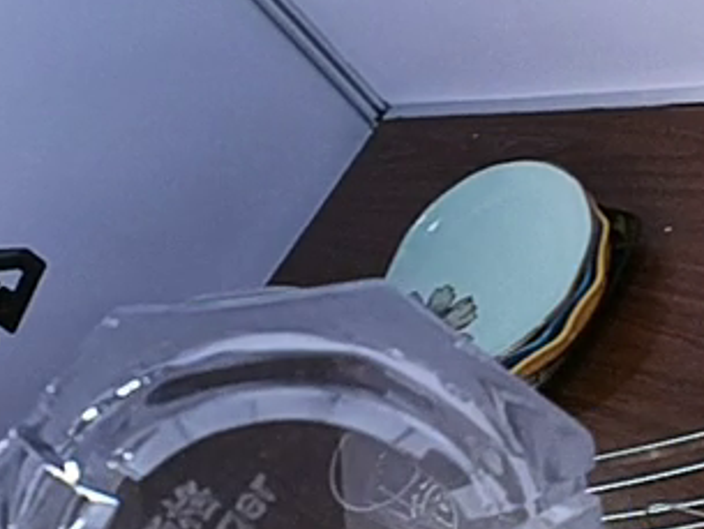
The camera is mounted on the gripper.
**Question:** Tell me the distance between the camera and pixel (250,188). I need it in cm. Just the number.
**Answer:** 99.0

**Question:** Tell me the distance between the camera and pixel (261,262). I need it in cm. Just the number.
**Answer:** 101.1

**Question:** Tell me the distance between the camera and pixel (363,56). I need it in cm. Just the number.
**Answer:** 98.2

**Question:** Tell me the distance between the camera and pixel (294,105). I need it in cm. Just the number.
**Answer:** 101.5

**Question:** Tell me the distance between the camera and pixel (529,195). I need it in cm. Just the number.
**Answer:** 62.4

